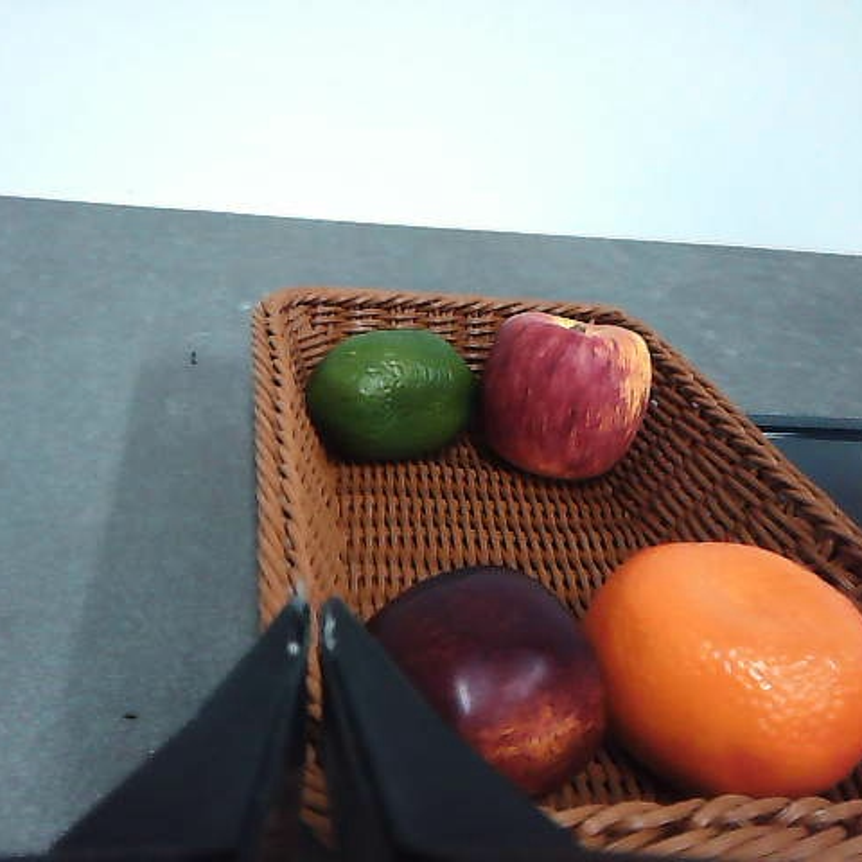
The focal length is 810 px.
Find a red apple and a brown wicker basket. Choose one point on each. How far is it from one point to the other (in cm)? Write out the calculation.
Red apple: pixel (568, 381), depth ≈ 33.4 cm
Brown wicker basket: pixel (356, 530), depth ≈ 32.8 cm
Difference across the image ≈ 10.6 cm
Depth difference = 33.4 - 32.8 = 0.6 cm
Straight-line distance = √(difference across the image² + depth difference²) = √(10.6² + 0.6²) = 10.6 cm
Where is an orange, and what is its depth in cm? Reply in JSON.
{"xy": [735, 659], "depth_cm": 20.8}
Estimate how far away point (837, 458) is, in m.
0.43
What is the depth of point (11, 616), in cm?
28.7
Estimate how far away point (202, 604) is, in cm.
30.0
